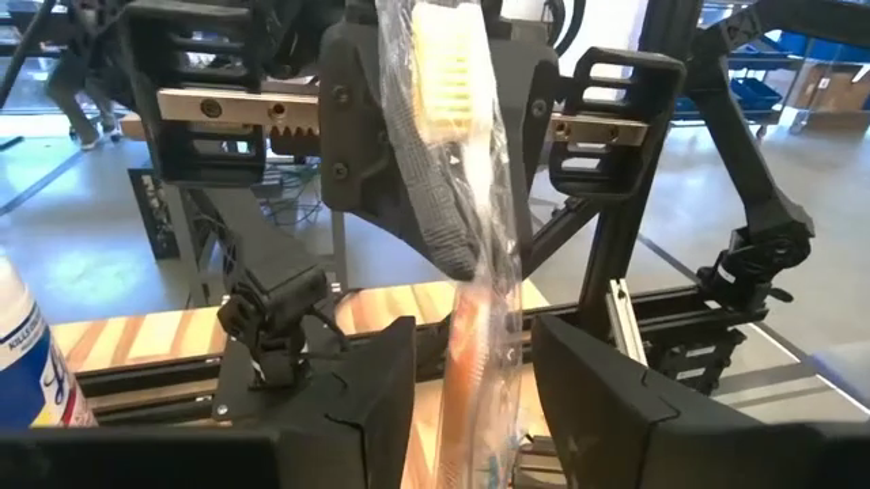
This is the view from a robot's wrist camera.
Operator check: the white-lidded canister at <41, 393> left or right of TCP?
left

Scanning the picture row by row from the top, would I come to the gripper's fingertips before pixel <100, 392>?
yes

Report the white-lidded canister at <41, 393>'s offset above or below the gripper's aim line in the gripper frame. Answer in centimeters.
down: 14.0 cm

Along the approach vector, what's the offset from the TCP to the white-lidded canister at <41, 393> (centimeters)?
15.0 cm

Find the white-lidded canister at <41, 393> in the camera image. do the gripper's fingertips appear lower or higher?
higher

